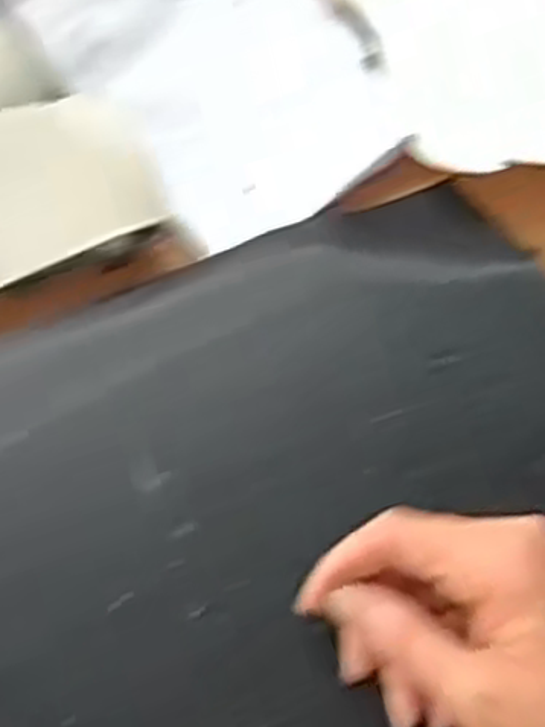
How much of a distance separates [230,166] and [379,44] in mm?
115

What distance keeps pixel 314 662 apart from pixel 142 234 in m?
0.202

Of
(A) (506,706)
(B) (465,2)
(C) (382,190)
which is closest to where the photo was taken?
(A) (506,706)

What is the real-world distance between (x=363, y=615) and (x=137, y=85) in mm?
287

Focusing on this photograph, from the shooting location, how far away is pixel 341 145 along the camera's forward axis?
0.527 meters

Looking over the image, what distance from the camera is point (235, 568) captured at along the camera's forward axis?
0.426 metres

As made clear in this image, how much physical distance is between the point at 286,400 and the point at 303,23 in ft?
0.761

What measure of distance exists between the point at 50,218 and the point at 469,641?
0.244 meters

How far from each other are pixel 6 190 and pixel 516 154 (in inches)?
9.69

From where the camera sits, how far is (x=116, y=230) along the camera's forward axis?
47.0 centimetres

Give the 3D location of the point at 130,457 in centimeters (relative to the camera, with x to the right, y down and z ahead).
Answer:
(-5.9, 3.8, 43.6)

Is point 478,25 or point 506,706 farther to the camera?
point 478,25

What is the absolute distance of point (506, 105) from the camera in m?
0.532

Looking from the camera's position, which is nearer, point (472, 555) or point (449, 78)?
point (472, 555)

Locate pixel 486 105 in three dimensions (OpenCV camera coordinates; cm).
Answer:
(11.0, -13.3, 53.3)

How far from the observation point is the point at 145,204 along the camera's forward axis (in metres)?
0.477

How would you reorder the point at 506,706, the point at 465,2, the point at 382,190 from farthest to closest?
the point at 465,2
the point at 382,190
the point at 506,706

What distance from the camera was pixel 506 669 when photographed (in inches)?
14.04

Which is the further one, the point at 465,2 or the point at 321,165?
the point at 465,2

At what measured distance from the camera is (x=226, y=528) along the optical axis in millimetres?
429

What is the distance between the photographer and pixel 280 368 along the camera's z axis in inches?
17.82

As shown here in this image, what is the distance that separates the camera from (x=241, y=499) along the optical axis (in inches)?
16.99

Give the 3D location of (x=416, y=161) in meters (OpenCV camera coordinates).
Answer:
(0.072, -0.102, 0.522)
